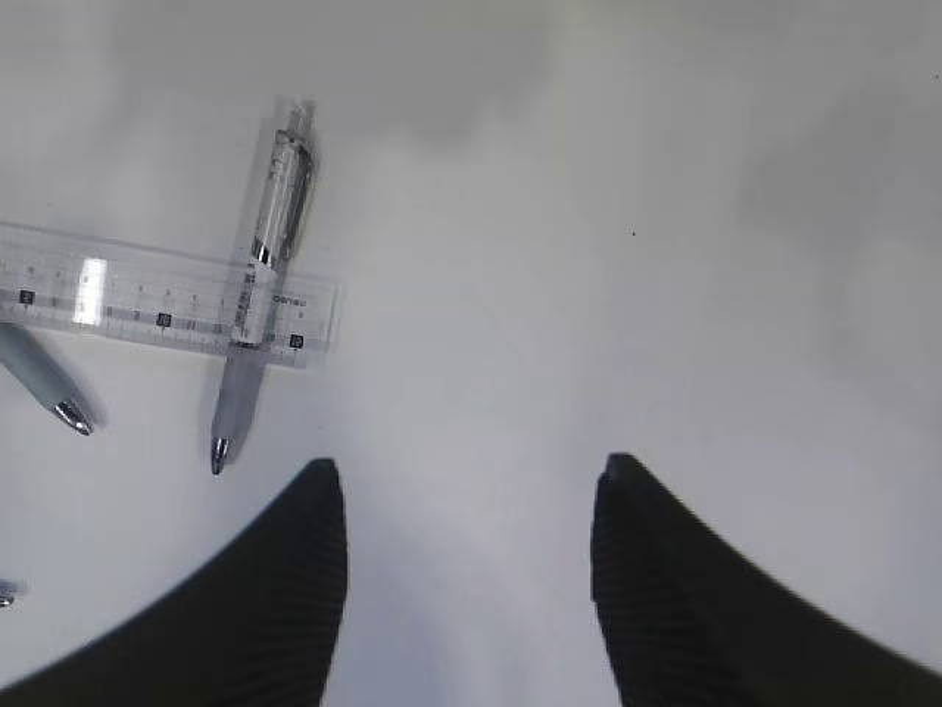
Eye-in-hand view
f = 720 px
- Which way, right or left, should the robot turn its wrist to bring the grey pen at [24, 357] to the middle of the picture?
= left
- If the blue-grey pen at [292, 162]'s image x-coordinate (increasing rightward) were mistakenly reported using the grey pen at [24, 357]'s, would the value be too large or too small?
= too small
